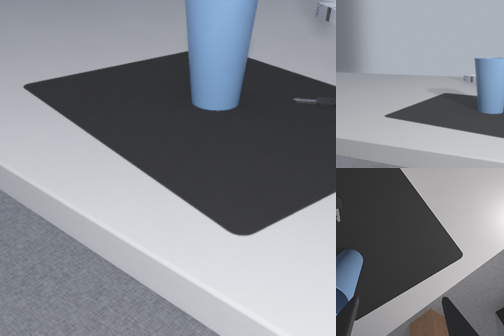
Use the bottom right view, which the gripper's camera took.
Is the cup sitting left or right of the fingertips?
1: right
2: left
2

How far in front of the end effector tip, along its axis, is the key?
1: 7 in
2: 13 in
1

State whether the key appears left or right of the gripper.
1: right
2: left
2

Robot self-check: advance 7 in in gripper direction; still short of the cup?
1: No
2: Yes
1

